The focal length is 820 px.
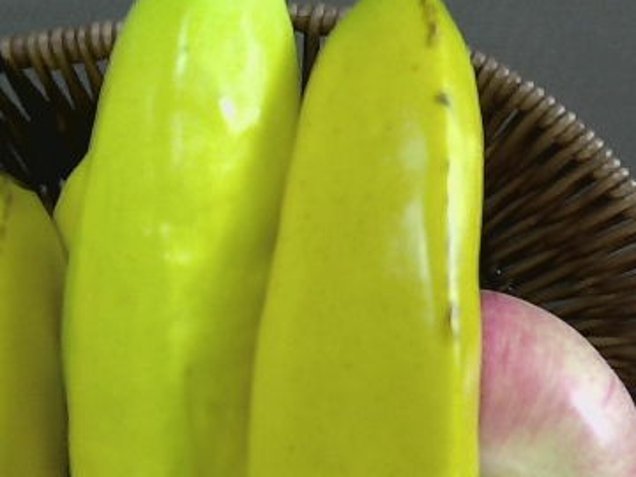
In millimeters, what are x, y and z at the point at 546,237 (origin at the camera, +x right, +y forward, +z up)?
(61, 216, 0)

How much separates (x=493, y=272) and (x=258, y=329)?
0.107 meters

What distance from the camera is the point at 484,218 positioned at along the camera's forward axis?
0.224 m

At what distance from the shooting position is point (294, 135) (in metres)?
0.156

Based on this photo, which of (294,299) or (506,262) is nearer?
(294,299)

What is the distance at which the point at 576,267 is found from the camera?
21.4cm

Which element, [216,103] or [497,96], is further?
[497,96]

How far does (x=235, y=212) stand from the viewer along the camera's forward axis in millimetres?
146

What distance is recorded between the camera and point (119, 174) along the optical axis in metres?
0.147

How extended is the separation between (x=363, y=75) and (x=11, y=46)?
0.321 ft

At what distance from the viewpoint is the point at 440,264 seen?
0.134 m

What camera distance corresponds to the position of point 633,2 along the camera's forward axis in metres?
0.232

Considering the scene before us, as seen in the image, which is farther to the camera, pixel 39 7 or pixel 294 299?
pixel 39 7

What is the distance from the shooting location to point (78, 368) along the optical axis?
5.95 inches

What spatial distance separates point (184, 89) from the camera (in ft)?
0.478

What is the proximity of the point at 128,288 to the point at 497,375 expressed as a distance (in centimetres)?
7.6

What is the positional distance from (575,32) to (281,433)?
0.513 ft

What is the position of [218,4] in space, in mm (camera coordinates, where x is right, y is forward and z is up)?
(-18, 151, 43)

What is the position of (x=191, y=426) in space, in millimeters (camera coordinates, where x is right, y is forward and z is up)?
(-22, 144, -33)

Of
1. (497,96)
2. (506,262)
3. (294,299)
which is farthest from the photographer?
(506,262)

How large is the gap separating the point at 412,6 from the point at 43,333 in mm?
99

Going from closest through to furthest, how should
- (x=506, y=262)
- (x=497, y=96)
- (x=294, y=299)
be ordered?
(x=294, y=299) < (x=497, y=96) < (x=506, y=262)
